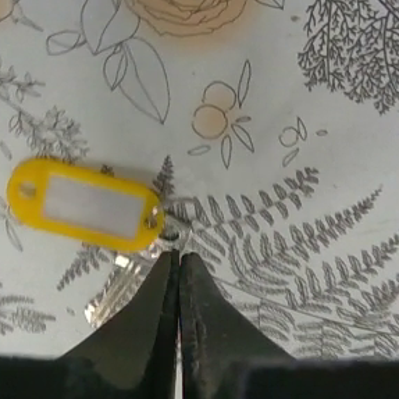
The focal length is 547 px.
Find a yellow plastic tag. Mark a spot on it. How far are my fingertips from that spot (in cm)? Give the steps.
Where the fingertips would meet: pixel (181, 263), depth ≈ 14.9 cm
Yellow plastic tag: pixel (87, 205), depth ≈ 16.8 cm
Ahead = object depth − fingertip depth = 16.8 − 14.9 = 1.9 cm
Right of the fingertips ≈ -2.9 cm
Down from the fingertips ≈ -1.6 cm
Distance = √(ahead² + right² + down²) = √(1.9² + (-2.9)² + (-1.6)²) = 3.8 cm
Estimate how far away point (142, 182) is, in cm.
16.9
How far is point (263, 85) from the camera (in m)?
0.16
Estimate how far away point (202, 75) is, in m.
0.15
